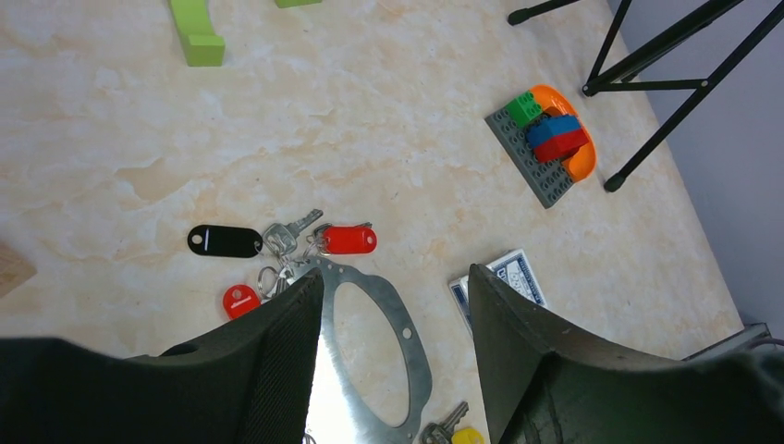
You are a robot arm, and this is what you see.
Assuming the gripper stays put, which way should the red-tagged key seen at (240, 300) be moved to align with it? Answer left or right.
right

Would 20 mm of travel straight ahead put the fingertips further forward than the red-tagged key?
no

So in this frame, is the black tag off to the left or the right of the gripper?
left

